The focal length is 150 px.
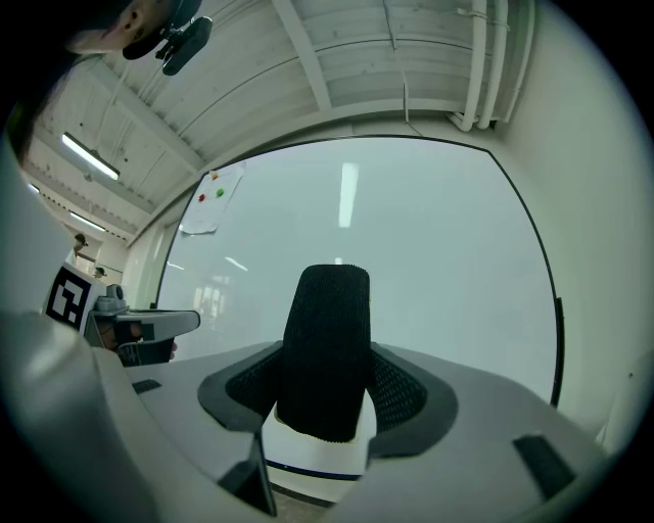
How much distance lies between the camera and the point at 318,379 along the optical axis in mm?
71

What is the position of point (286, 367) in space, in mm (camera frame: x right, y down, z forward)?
(-23, 58, 77)

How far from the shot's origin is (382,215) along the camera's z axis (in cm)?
30.4

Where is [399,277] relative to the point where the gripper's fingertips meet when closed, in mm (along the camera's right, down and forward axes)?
(134, -32, 151)

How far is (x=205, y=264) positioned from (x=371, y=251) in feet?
1.319

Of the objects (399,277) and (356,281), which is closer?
(356,281)

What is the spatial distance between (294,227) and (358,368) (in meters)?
0.302

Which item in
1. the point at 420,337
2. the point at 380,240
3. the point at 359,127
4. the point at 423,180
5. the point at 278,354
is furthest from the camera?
the point at 359,127

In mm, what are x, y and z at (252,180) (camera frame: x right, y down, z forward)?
(-230, -265, 418)

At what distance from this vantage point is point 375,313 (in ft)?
0.803

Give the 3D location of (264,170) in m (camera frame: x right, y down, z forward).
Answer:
(-0.200, -0.304, 0.426)

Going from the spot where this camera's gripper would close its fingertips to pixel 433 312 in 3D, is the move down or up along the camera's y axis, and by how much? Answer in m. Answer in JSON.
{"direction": "down", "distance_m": 0.027}

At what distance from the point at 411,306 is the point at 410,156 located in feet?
1.353

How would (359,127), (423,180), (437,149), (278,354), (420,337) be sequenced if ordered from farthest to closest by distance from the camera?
(359,127), (437,149), (423,180), (420,337), (278,354)

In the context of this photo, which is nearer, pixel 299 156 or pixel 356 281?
pixel 356 281

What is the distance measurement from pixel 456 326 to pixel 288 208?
42.0cm

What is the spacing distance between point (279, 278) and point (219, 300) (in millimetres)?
157

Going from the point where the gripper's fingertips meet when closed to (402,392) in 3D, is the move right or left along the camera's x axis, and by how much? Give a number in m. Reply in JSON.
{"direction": "right", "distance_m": 0.040}

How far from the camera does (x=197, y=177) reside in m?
1.474

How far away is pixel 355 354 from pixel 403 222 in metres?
0.294

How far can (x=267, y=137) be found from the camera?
1179 mm

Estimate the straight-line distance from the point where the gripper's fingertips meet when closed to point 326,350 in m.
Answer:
0.033

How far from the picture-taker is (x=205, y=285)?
0.319 meters

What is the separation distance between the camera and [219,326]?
27.8cm

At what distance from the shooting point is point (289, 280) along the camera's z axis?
0.942ft

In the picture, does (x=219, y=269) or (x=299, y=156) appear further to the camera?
(x=299, y=156)

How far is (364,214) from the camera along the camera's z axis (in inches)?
12.25
